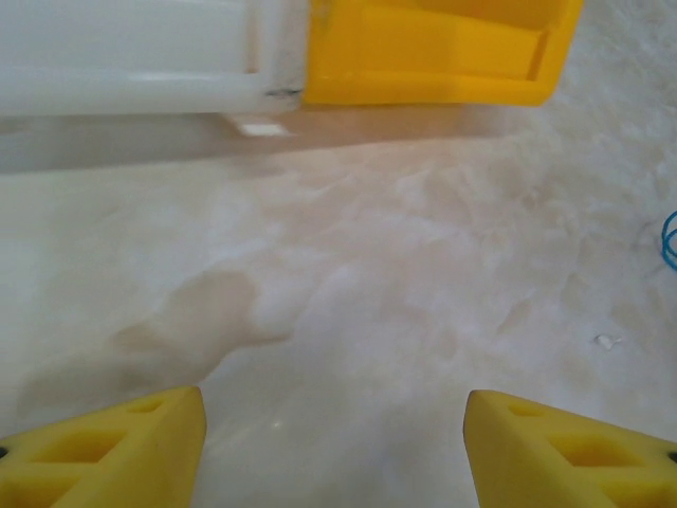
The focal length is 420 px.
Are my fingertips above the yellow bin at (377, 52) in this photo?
No.
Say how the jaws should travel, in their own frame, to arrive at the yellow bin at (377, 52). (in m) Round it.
I'd say 0.01 m to the right, 0.07 m up and 0.07 m forward.
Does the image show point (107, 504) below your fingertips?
Yes.
